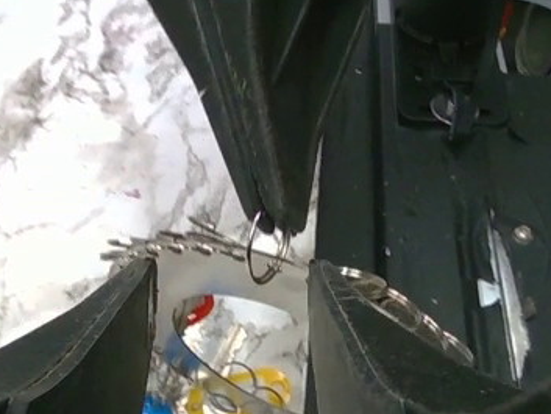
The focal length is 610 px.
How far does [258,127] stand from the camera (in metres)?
0.148

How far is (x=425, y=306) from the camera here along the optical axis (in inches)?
12.48

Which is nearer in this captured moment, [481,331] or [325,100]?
[325,100]

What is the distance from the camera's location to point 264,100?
146 mm

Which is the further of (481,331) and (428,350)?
(481,331)

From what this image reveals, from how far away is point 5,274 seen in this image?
0.326 meters

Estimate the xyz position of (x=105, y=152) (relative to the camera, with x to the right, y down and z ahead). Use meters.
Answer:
(-0.107, -0.034, 0.382)

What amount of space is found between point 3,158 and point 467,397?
36.7 cm

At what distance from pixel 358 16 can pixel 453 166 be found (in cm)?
21.2

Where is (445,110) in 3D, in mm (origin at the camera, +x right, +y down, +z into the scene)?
(109, -62, 395)

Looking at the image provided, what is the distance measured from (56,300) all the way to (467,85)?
28.8 cm

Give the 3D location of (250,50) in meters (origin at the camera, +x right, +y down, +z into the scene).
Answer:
(-0.006, -0.037, 0.143)

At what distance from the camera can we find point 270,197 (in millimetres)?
152

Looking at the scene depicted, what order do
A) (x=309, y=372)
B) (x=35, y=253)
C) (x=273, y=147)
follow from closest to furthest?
1. (x=273, y=147)
2. (x=309, y=372)
3. (x=35, y=253)

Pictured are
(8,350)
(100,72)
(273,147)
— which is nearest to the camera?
(8,350)

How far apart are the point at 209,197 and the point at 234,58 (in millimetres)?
219

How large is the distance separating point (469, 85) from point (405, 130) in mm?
56

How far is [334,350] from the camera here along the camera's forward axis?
9.8 centimetres

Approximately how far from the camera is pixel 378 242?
0.344 metres

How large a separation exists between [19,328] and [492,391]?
0.930 feet

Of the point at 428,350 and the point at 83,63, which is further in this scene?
the point at 83,63

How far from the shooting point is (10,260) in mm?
332

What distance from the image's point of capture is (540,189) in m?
0.360
